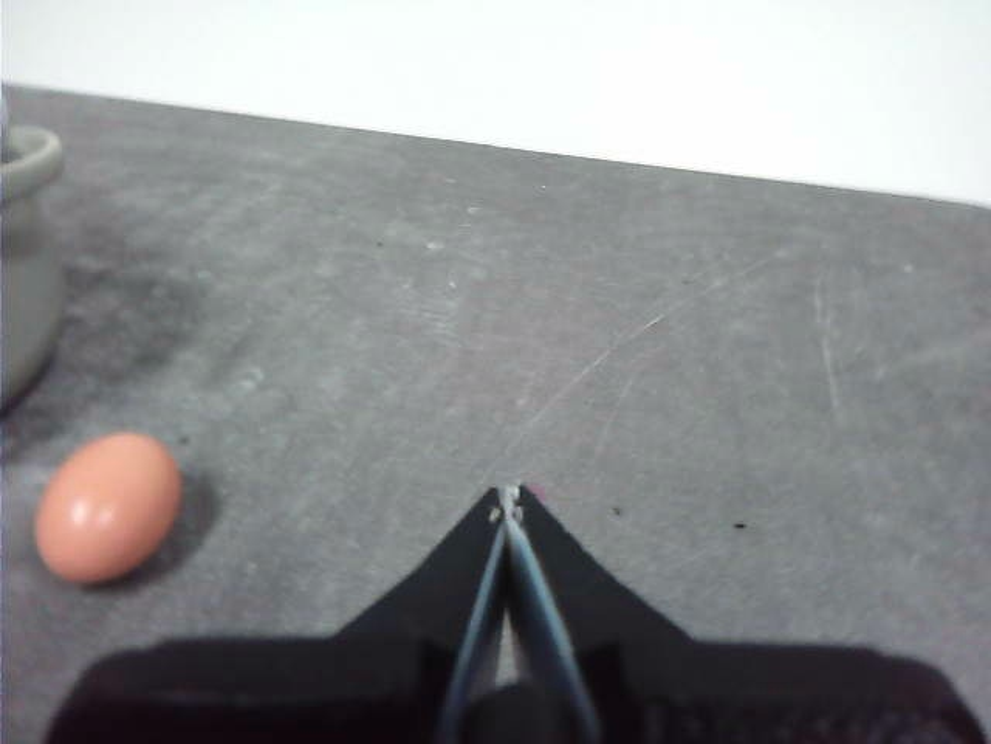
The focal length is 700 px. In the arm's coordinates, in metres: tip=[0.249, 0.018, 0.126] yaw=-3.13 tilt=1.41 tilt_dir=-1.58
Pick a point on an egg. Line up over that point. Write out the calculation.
Egg: at (107, 506)
Where the gripper would land: below the image
Offset right in the image ≈ -0.126 m
Offset up in the image ≈ 0.079 m
Image right, in the arm's axes = (cos(yaw), sin(yaw)) = (cos(-3.13), sin(-3.13)) = (-1.000, -0.012)
Image up, in the arm's axes = (-sin(yaw), cos(yaw)) = (0.012, -1.000)
Move = offset right * image right + offset up * image up = -0.126 * (-1.000, -0.012) + 0.079 * (0.012, -1.000) = (0.127, -0.077) m
Target = tip + move = (0.249, 0.018) + (0.127, -0.077) = (0.376, -0.059) m
Length of the move = sqrt(0.127^2 + (-0.077)^2) = 0.149 m
Lined up already (within 0.02 m)? 0.149 >= 0.02, so no
